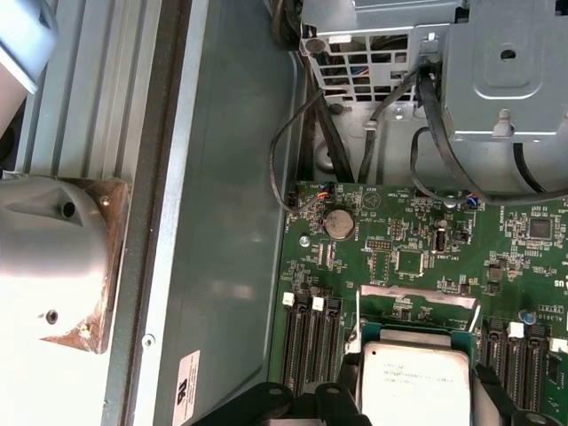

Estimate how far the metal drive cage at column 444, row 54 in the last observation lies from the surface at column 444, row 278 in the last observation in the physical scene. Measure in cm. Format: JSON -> {"estimate_cm": 13.3}
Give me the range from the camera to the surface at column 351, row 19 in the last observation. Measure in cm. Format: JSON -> {"estimate_cm": 17.3}
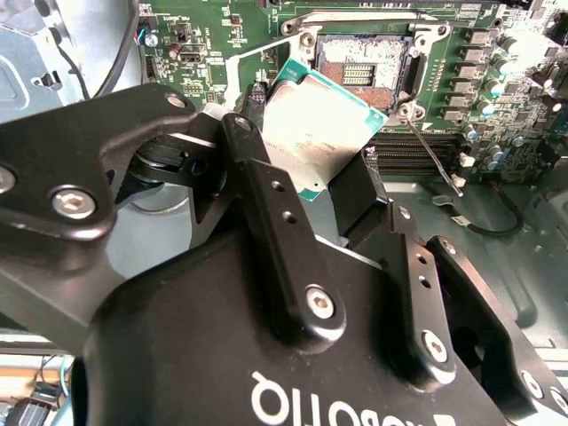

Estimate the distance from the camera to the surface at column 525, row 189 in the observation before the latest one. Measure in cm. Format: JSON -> {"estimate_cm": 22.7}
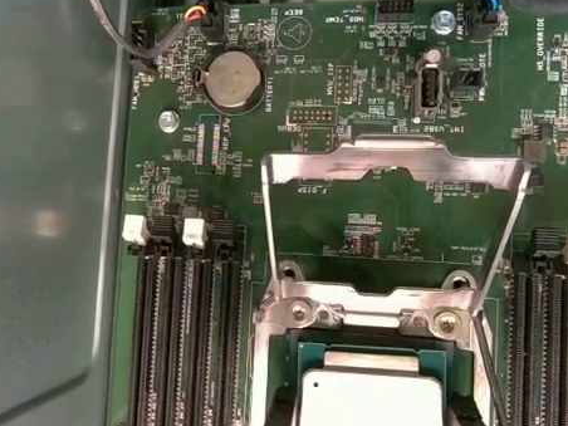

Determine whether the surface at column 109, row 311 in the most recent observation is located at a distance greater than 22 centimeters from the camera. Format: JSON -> {"estimate": false}
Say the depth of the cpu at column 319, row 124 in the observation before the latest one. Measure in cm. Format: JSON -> {"estimate_cm": 14.7}
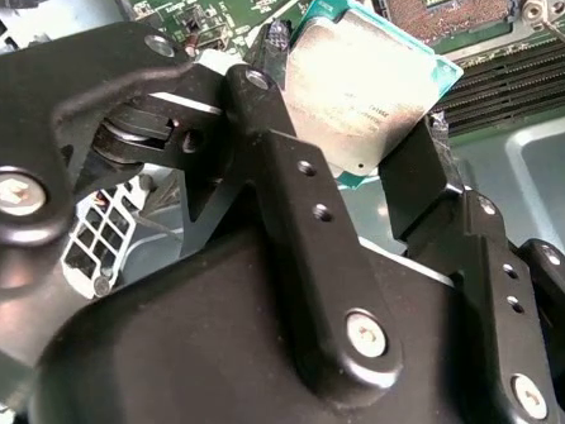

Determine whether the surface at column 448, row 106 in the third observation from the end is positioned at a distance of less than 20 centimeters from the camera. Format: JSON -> {"estimate": false}
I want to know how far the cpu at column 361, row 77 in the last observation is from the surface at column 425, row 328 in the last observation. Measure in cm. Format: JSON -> {"estimate_cm": 8.3}
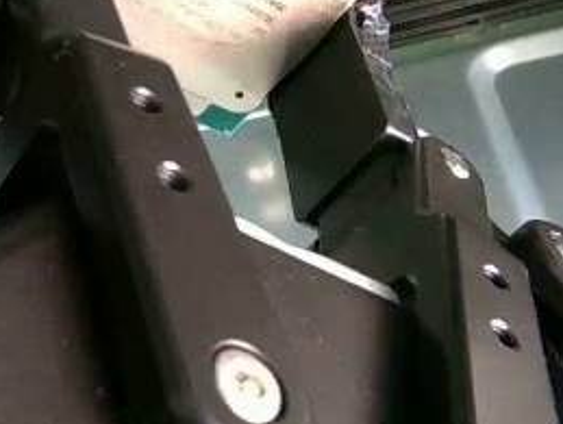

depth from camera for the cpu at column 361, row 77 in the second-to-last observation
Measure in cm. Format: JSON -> {"estimate_cm": 14.2}
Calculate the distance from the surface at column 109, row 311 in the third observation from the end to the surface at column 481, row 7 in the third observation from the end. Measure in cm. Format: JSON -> {"estimate_cm": 15.6}
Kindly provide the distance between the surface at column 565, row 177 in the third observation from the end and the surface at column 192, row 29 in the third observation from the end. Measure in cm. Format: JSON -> {"estimate_cm": 13.5}
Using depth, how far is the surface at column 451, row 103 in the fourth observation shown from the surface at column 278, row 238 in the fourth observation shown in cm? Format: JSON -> {"estimate_cm": 20.5}
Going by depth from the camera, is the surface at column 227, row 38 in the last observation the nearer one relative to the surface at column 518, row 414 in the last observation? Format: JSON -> {"estimate": false}
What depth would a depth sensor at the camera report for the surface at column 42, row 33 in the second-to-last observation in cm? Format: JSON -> {"estimate_cm": 25.6}
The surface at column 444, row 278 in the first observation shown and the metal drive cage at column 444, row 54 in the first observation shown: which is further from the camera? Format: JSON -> {"estimate": "surface at column 444, row 278 in the first observation shown"}
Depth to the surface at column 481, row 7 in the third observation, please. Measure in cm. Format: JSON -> {"estimate_cm": 15.4}
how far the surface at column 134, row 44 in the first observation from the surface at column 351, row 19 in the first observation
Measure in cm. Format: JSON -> {"estimate_cm": 24.4}
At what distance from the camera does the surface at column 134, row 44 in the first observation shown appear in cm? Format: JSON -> {"estimate_cm": 33.1}
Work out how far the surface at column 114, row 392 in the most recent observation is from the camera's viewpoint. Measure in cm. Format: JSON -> {"estimate_cm": 7.0}
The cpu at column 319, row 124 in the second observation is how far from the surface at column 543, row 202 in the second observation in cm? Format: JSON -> {"estimate_cm": 19.9}
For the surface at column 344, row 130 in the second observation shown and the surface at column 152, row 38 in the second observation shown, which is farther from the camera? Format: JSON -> {"estimate": "surface at column 152, row 38 in the second observation shown"}
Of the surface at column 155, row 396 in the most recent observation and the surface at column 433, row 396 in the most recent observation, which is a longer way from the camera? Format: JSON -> {"estimate": "surface at column 433, row 396 in the most recent observation"}
